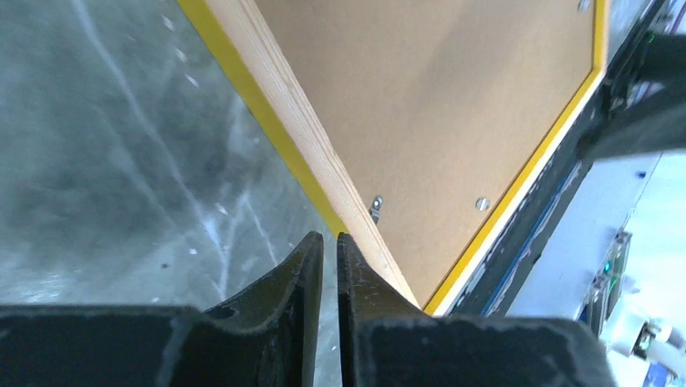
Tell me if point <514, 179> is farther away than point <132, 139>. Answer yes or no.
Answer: Yes.
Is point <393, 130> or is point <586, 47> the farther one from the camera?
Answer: Point <586, 47>.
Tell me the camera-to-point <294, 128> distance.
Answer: 164 mm.
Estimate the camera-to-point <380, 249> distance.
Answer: 231 mm.
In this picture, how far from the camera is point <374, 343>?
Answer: 33 mm.
